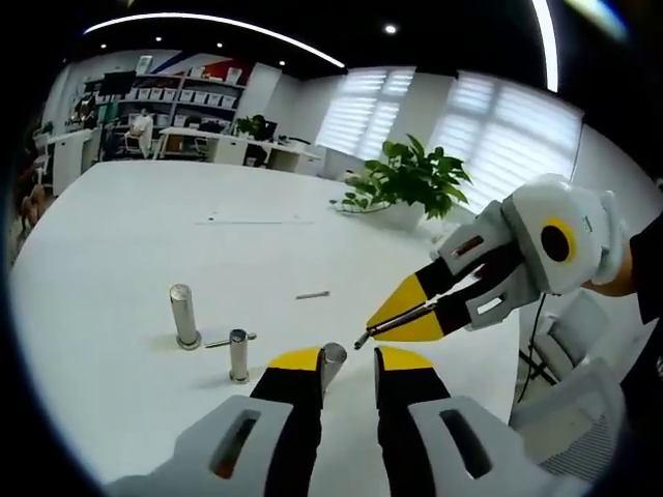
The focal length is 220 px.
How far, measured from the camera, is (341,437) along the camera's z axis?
0.452 ft

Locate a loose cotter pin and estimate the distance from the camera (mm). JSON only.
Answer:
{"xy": [313, 295], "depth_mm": 304}

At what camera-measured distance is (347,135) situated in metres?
3.64

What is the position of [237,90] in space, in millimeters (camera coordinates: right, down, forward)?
(-2516, -3780, 3659)

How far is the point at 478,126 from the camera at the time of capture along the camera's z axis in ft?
6.44

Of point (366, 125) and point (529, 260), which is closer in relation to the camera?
point (529, 260)

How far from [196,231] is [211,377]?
273mm

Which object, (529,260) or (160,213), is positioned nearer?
(529,260)

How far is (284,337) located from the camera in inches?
8.69

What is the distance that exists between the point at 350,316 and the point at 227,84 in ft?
18.60

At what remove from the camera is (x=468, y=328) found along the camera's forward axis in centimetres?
13.1

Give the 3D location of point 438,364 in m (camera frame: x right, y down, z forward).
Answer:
(0.131, 0.159, 0.256)

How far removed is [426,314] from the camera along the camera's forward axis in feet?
0.44

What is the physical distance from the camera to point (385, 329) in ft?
0.47

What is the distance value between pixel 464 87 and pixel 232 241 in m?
3.26

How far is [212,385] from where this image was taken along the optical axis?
136 mm

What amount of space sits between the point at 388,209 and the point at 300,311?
2.095 feet

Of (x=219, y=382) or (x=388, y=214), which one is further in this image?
(x=388, y=214)
